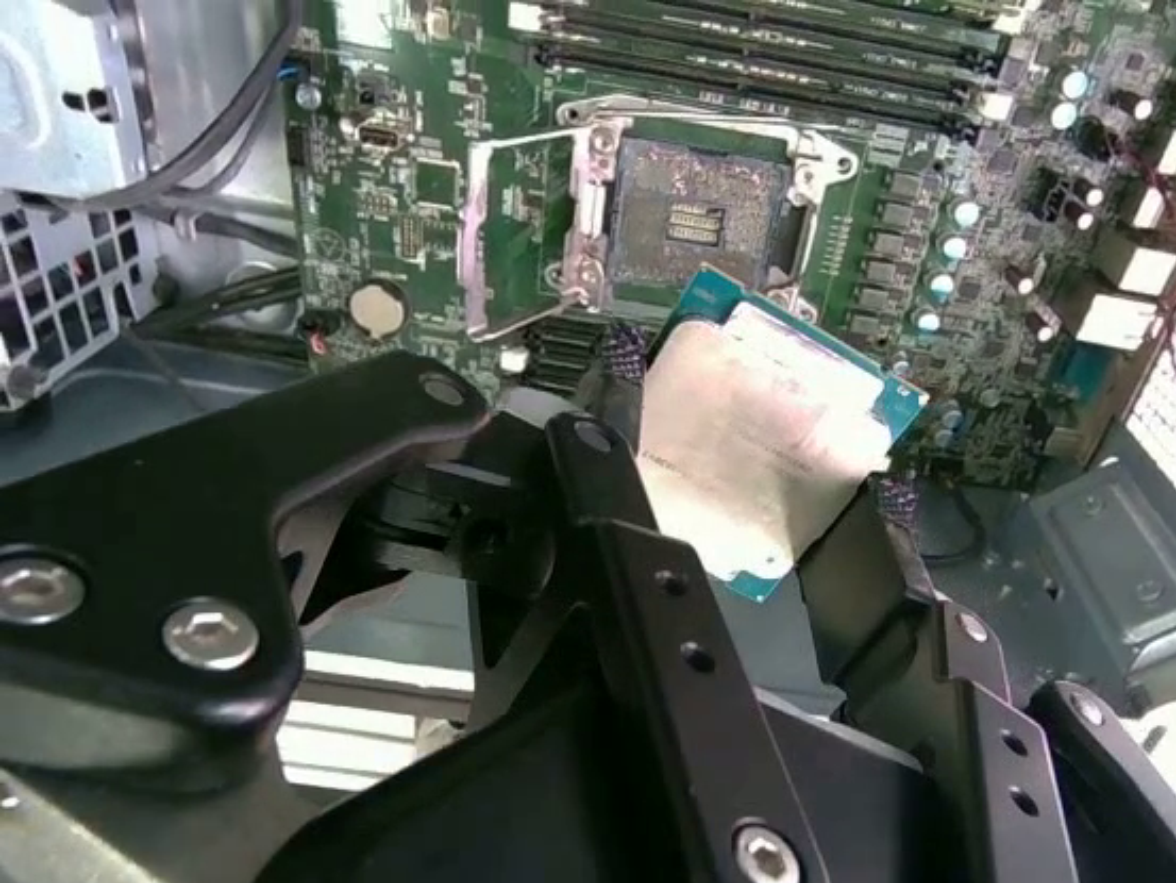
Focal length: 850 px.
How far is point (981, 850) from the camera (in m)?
0.076
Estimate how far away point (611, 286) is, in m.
0.312
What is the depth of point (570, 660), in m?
0.088
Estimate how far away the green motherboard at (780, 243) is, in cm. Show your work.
Actual span ≈ 28.5 cm
Edges: (305, 243), (1094, 243)
Apparent span = 1094 − 305 = 789 px
Distance from the camera = focal length × actual span ÷ apparent span = 850 × 28.5 ÷ 789 = 30.7 cm
